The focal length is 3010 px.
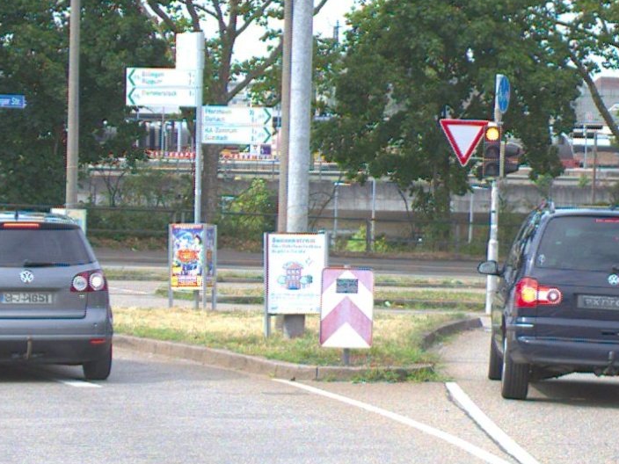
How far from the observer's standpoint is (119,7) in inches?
2691

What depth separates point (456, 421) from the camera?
75.6ft

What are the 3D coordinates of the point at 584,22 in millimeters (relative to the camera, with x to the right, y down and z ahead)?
(6645, -5038, 72957)

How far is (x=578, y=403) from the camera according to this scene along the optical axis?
85.1 ft

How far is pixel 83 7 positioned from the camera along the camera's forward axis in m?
71.8

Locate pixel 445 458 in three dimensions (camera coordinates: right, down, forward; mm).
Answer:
(872, 1447, 19345)

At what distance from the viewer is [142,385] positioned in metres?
26.1

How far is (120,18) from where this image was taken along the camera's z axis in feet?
224

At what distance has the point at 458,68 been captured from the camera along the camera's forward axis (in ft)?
254

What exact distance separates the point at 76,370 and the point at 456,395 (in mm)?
4131

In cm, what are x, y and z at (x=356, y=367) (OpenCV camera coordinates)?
(44, 127, 2836)

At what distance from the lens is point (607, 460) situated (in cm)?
1973

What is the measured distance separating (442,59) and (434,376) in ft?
148

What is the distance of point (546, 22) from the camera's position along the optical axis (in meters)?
72.2
